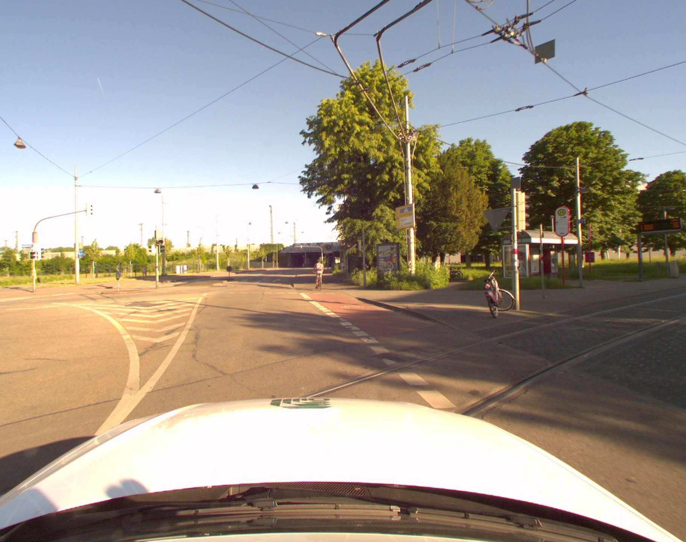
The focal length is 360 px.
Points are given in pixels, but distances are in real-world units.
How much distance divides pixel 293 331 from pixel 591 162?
1369 inches

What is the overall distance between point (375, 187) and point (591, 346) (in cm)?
1904

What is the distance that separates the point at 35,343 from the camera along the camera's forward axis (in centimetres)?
653

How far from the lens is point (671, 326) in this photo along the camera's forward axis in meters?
9.01

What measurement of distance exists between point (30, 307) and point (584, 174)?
1515 inches

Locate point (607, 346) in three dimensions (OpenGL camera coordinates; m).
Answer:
(4.45, -1.27, -6.97)

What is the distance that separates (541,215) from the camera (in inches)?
1514

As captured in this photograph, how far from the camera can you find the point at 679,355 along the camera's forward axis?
20.9 ft

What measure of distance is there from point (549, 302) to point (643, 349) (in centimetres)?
600

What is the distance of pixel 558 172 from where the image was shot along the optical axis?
115ft

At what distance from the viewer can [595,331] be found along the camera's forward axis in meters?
8.27

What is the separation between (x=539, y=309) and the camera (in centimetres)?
1147

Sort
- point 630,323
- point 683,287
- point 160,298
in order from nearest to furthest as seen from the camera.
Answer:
point 630,323 → point 160,298 → point 683,287

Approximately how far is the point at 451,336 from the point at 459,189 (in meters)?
20.8

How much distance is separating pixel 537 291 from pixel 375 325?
1014 centimetres

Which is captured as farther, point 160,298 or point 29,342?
point 160,298

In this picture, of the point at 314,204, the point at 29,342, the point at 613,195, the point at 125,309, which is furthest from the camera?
the point at 613,195

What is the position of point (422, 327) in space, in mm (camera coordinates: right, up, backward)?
(1703, -1255, -8567)

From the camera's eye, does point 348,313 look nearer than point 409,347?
No

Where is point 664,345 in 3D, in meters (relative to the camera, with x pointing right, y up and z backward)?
(5.38, -1.24, -7.06)

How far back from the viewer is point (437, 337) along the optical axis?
7636 millimetres

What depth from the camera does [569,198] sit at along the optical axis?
33.9 meters

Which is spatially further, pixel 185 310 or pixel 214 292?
pixel 214 292
